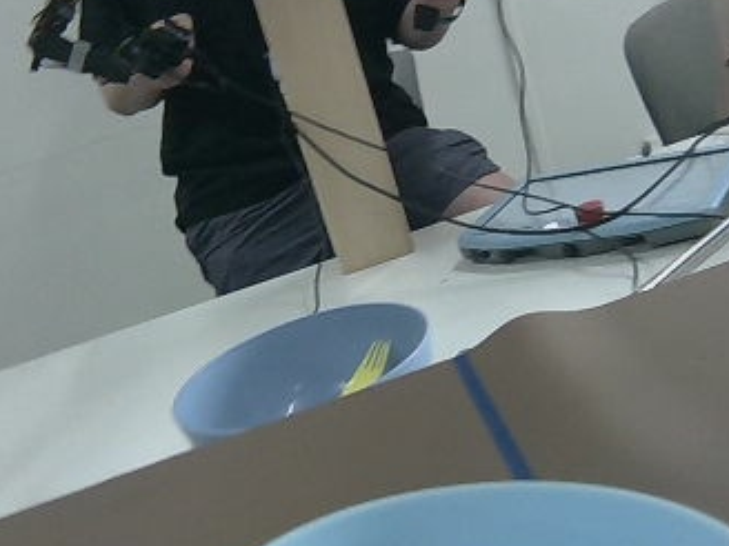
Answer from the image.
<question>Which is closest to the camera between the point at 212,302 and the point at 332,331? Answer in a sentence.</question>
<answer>In the depth comparison of the point at 212,302 and the point at 332,331, the closer one is the point at 332,331.</answer>
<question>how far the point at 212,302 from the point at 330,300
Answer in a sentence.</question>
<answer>The direct distance between the point at 212,302 and the point at 330,300 works out to 8.2 in.</answer>
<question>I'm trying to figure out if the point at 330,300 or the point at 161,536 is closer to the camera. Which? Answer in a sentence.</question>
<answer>Checking the point at 330,300 against the point at 161,536, the one with less depth is the point at 161,536.</answer>
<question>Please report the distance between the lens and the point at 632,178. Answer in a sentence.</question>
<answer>In this image, the depth of the point at 632,178 is roughly 45.4 in.</answer>
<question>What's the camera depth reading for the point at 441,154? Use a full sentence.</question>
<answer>The distance between the camera and the point at 441,154 comes out to 60.1 in.</answer>
